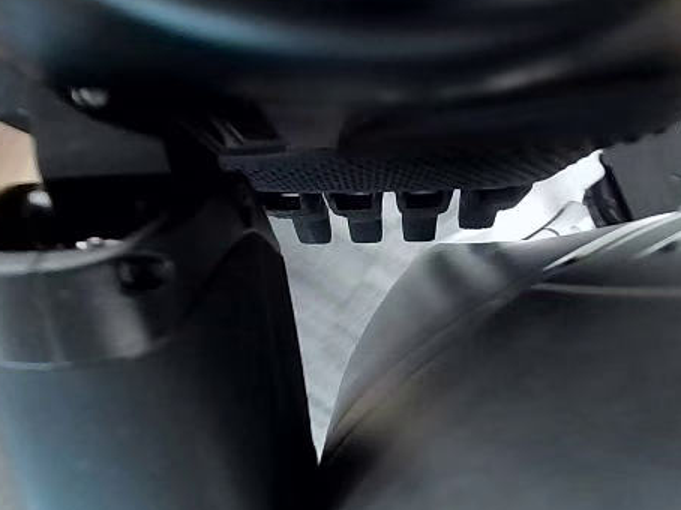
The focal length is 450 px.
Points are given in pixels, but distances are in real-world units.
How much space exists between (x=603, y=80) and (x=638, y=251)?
45mm

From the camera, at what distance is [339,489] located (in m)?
0.067

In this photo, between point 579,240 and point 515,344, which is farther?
point 579,240

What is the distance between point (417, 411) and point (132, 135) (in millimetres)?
57

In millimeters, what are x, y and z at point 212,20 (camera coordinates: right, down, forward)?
(-11, -21, 43)

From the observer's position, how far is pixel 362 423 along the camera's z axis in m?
0.076

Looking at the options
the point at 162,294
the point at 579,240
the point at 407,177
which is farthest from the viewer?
the point at 579,240

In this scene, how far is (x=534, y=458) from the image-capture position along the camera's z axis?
0.232 ft

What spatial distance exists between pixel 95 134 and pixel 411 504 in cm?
7.1

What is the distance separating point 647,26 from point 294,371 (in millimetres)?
59

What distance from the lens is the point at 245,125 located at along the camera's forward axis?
5.7cm

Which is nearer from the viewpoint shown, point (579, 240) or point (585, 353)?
point (585, 353)

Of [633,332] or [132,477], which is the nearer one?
[132,477]

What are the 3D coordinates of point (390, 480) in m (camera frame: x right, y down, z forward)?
(0.008, 0.034, 0.066)

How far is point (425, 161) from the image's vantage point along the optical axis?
0.066 m

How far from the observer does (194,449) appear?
48 millimetres

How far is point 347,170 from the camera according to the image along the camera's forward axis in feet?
0.226

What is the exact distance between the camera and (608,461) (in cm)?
6.5

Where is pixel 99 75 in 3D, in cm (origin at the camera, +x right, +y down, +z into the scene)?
(-2.3, -1.7, 4.8)

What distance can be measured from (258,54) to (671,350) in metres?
0.079

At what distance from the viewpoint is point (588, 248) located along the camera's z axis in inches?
3.59

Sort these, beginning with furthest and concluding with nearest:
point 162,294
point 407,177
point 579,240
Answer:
point 579,240
point 407,177
point 162,294

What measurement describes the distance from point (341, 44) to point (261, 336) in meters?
0.033
